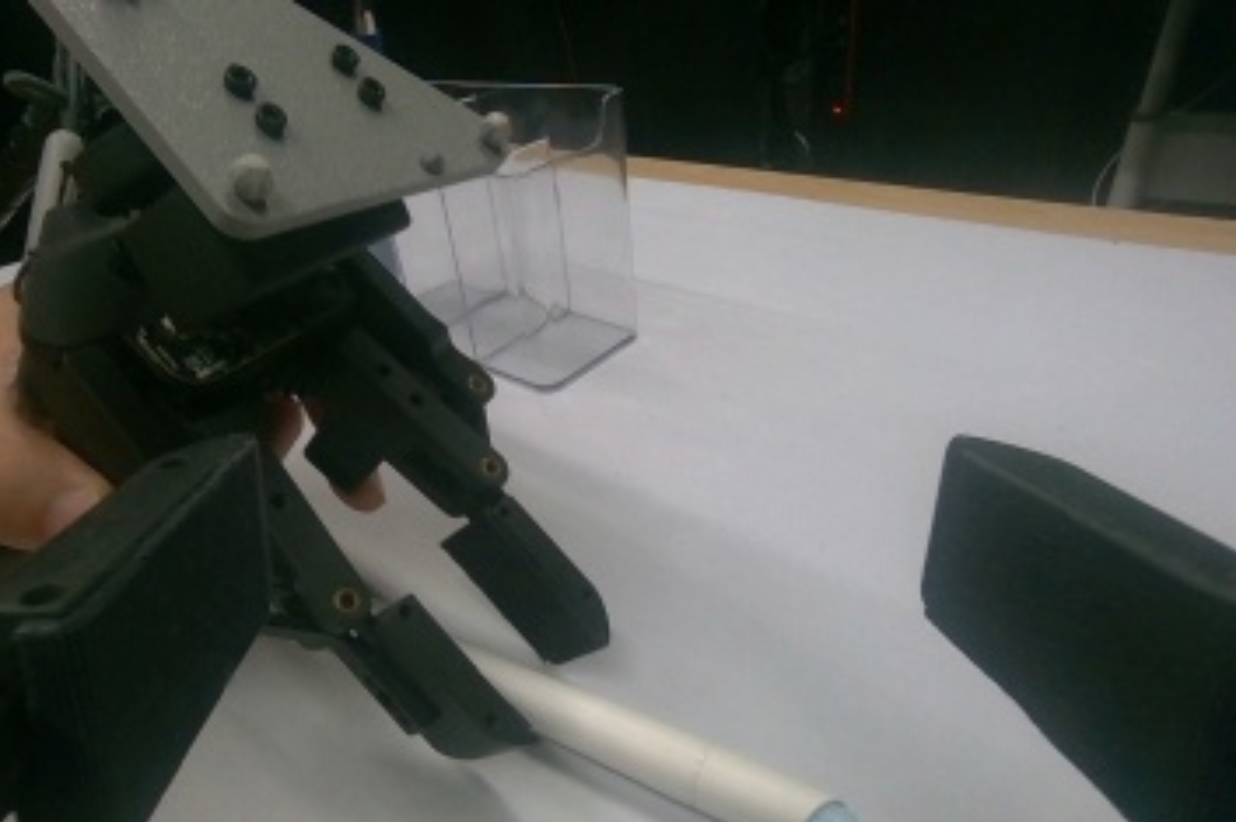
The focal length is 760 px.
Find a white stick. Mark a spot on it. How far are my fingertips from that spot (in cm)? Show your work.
Where the fingertips would meet: at (571, 463), depth: about 11.2 cm
White stick: at (761, 802), depth: about 14.2 cm
Forward = object depth - fingertip depth = 14.2 - 11.2 = 3.0 cm
Right of the fingertips: about 3.8 cm
Down from the fingertips: about 6.6 cm
Total distance = sqrt(forward^2 + right^2 + down^2) = sqrt(3.0^2 + 3.8^2 + 6.6^2) = 8.2 cm
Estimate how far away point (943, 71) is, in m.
1.641
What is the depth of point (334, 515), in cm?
25.5
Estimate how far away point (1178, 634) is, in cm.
6.2
